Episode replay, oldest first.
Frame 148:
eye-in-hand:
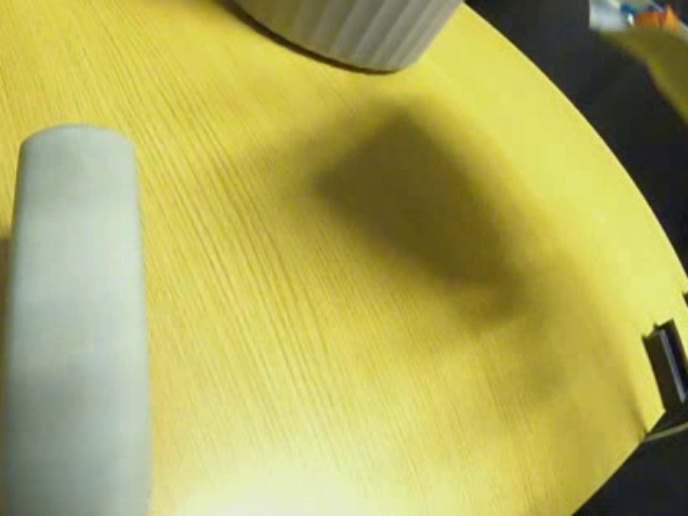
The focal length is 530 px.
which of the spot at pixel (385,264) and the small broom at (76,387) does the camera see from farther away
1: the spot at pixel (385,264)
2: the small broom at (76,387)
1
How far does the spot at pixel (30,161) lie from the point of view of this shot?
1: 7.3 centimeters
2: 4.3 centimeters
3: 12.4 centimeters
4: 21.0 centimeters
3
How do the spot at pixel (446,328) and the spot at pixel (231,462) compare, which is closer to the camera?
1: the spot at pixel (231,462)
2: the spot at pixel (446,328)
1
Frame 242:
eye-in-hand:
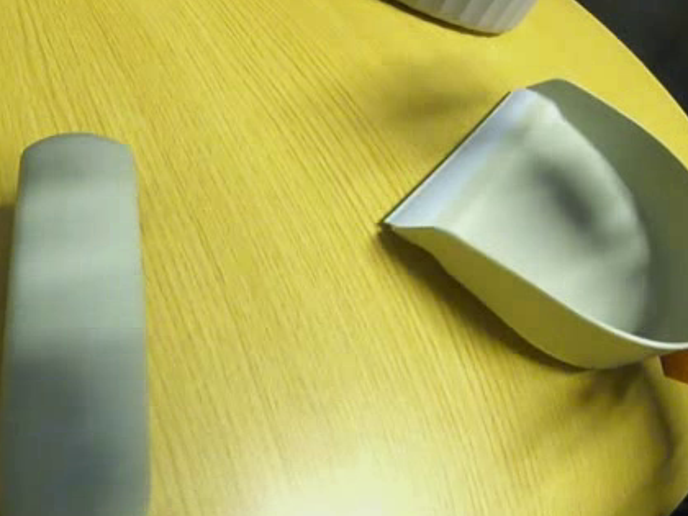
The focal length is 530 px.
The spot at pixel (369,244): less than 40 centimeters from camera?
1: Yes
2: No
1
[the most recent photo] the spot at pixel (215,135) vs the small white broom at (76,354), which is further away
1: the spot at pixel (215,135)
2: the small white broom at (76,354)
1
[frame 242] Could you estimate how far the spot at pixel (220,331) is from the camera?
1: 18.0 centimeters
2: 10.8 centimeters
1
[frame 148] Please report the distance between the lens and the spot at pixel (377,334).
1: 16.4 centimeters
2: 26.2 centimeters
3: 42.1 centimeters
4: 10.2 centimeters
2
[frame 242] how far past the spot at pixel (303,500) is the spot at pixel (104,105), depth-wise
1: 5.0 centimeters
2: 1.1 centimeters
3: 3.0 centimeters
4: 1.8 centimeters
1
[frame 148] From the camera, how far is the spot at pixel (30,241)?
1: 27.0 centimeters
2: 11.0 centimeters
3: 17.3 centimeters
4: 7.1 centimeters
2
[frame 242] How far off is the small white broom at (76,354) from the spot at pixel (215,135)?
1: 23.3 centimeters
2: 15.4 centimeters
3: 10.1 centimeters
2
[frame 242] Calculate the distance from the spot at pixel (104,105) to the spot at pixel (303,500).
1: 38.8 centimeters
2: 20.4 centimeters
2
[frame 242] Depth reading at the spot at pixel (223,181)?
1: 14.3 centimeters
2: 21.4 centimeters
2
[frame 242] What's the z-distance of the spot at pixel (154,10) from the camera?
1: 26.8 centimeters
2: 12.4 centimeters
1
